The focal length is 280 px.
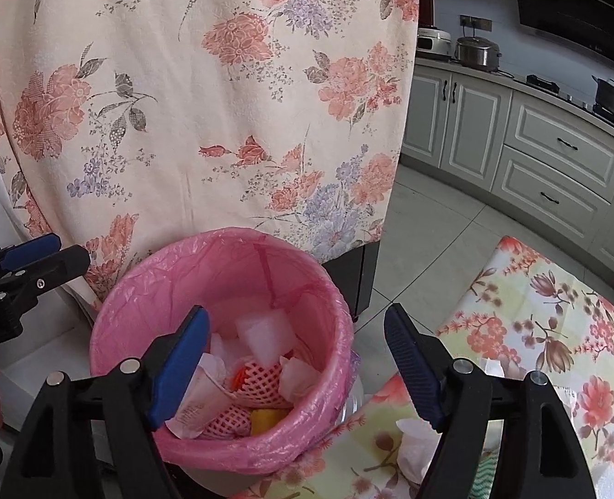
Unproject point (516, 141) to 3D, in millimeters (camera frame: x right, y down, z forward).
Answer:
(1149, -570, 1148)

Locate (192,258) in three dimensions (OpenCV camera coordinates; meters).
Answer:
(-0.130, 0.011, 0.306)

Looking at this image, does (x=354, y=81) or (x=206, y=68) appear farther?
(x=354, y=81)

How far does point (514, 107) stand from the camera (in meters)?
1.053

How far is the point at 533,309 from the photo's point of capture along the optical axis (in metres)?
0.280

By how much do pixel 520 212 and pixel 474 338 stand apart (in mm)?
1540

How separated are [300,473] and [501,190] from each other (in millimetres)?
1732

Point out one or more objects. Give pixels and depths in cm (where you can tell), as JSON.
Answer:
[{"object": "flowered table", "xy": [562, 330]}, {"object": "cabinets", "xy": [562, 165]}, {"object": "tiled floor", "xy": [429, 220], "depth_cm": 143.2}]

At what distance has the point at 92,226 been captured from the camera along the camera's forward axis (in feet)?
0.804

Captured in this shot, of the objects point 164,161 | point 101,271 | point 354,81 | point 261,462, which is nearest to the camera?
point 261,462

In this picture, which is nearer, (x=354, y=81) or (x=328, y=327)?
(x=328, y=327)

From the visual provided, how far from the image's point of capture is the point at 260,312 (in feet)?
1.194

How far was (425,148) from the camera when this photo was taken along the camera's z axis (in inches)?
65.92

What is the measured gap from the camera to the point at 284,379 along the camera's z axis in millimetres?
296

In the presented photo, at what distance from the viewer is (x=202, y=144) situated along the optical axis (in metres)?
0.325

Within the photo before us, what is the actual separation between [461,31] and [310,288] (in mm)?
2267

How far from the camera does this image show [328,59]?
1.192 feet

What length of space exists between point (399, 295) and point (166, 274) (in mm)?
957
